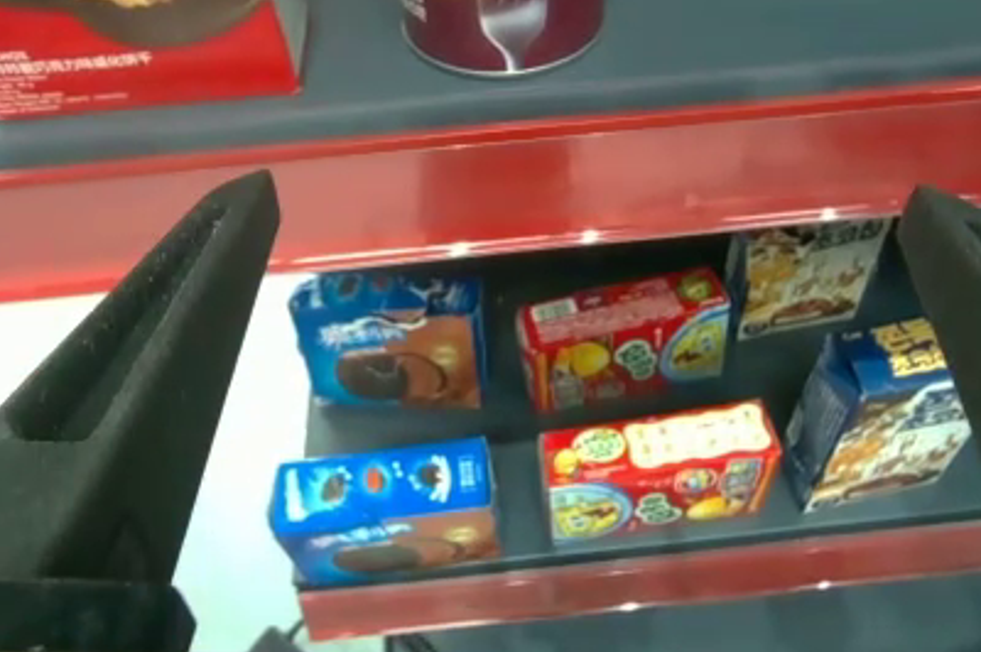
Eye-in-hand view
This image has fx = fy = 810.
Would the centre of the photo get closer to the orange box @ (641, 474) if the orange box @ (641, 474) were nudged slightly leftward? Yes
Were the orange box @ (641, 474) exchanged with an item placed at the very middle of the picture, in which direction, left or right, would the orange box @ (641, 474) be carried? Left
